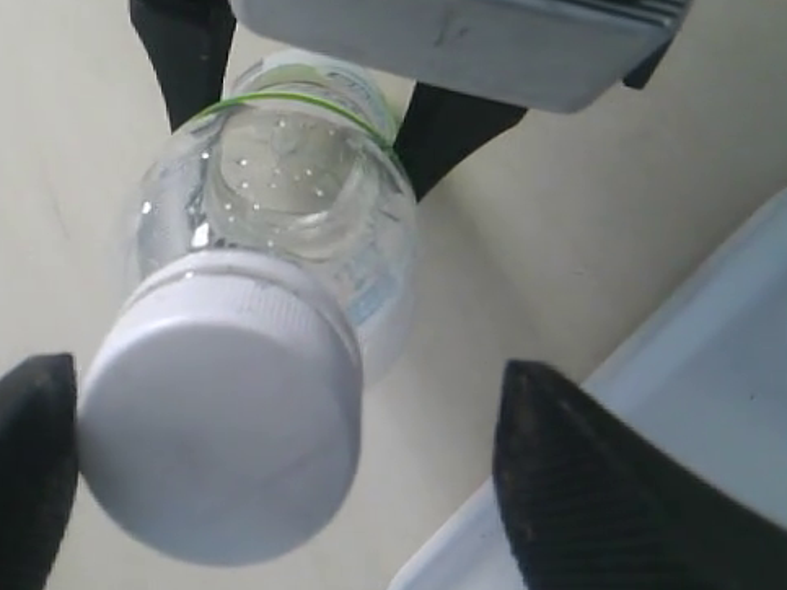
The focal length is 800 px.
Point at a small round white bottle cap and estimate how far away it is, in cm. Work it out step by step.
Position in the image: (222, 393)
Opposite edges: (80, 408), (360, 408)
Span in pixels = 360 - 80 = 280 px
Actual span ≈ 3.7 cm
Distance = focal length * actual span / span in pixels = 800 * 3.7 / 280 = 10.6 cm
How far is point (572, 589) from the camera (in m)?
0.094
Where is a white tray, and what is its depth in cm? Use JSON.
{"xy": [711, 378], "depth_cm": 27.0}
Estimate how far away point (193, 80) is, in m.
0.211
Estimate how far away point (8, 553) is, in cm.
9.5
